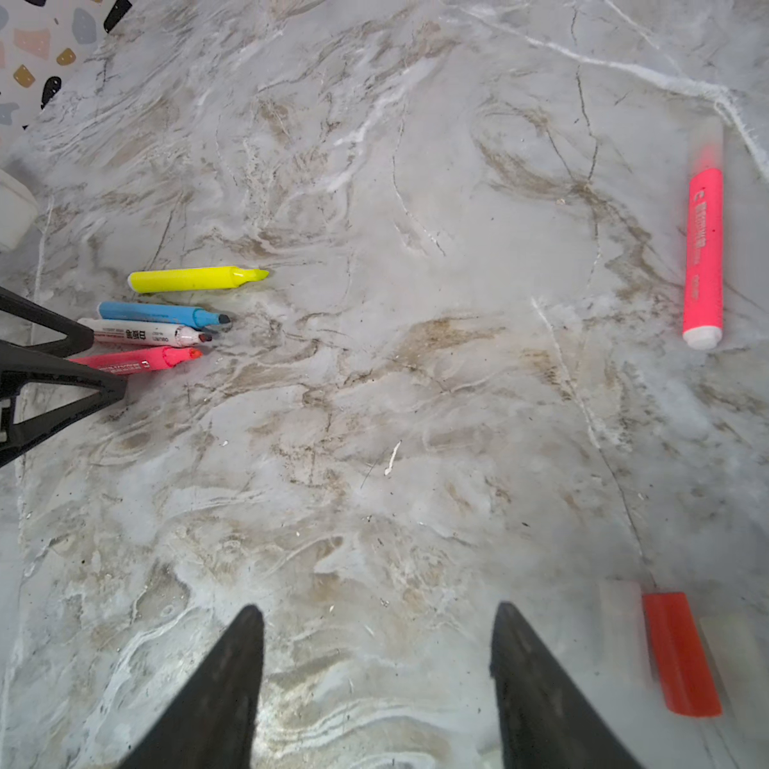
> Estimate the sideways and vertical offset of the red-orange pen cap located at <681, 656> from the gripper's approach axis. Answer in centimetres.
right by 11.3 centimetres / down by 7.0 centimetres
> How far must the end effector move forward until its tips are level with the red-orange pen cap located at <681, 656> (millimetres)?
roughly 40 millimetres
